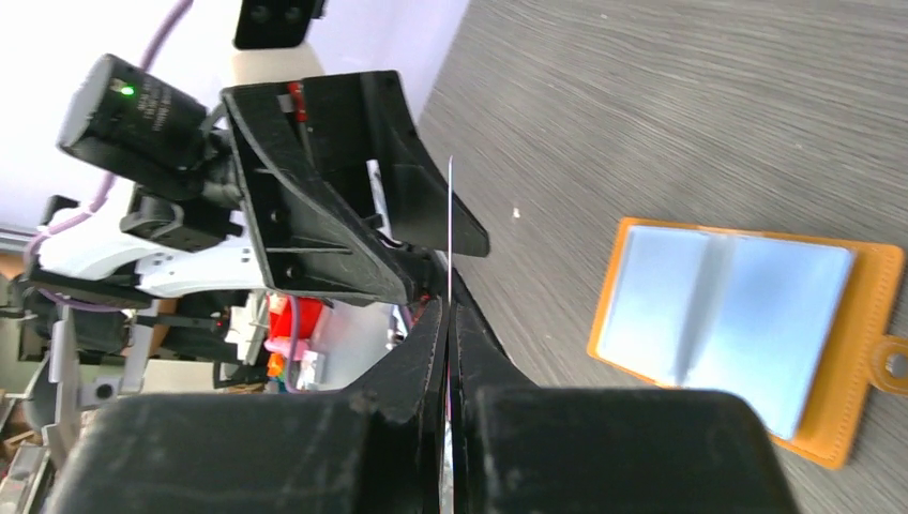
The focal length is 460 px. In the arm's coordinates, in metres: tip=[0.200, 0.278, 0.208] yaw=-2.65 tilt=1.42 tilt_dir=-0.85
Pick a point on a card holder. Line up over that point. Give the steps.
Card holder: at (742, 313)
Where the gripper would land: (737, 369)
Error right in the image ≈ 0.008 m
Error up in the image ≈ 0.028 m
Image right, in the arm's axes = (cos(yaw), sin(yaw)) = (cos(-2.65), sin(-2.65)) = (-0.882, -0.472)
Image up, in the arm's axes = (-sin(yaw), cos(yaw)) = (0.472, -0.882)
Move = error right × image right + error up × image up = 0.008 × (-0.882, -0.472) + 0.028 × (0.472, -0.882) = (0.006, -0.028) m
New position = tip + move = (0.200, 0.278) + (0.006, -0.028) = (0.206, 0.250) m
Distance to move = √(0.006² + (-0.028)²) = 0.029 m
Lined up before moving (within 0.02 m)? 0.029 ≥ 0.02, so no
